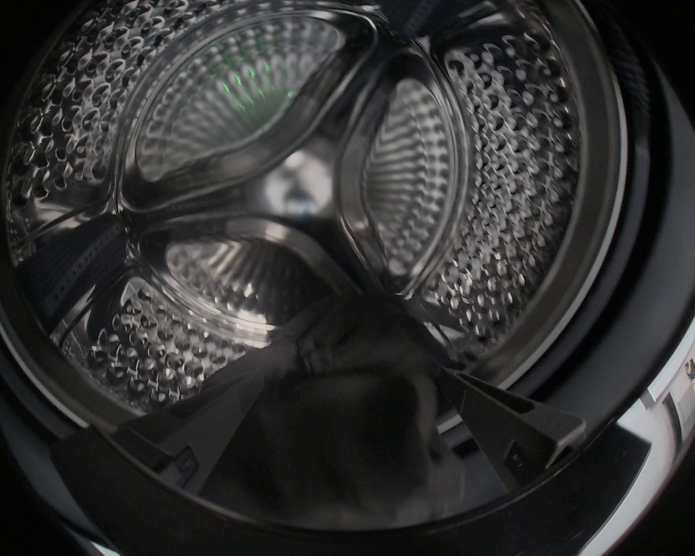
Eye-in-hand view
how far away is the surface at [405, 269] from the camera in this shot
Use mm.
294 mm
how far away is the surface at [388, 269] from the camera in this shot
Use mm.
282 mm
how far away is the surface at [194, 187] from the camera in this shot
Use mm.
163 mm
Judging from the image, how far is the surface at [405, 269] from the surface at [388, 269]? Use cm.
3.2 cm
